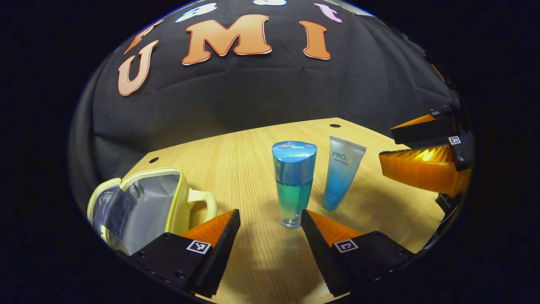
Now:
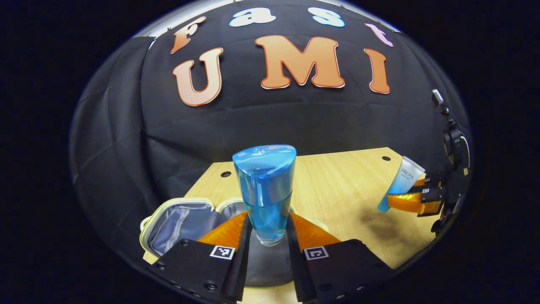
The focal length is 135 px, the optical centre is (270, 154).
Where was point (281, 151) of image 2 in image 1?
moved
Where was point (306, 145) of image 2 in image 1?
[236, 117]
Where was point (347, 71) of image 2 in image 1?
[276, 39]
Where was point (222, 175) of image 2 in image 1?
[150, 161]
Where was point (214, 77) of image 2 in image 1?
[144, 65]
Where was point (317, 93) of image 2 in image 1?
[240, 61]
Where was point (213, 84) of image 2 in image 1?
[142, 71]
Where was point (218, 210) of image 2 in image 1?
[122, 188]
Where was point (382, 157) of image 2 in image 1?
[330, 125]
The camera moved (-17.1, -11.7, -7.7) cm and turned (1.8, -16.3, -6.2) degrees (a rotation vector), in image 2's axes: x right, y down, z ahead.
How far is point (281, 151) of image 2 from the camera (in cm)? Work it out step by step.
Match in image 1: it moved, so can't triangulate
Depth by eye ≈ 9.2 cm
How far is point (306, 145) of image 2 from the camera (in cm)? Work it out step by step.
Match in image 1: (236, 117)
Lens distortion: too large to triangulate
Depth by eye ≈ 70.5 cm
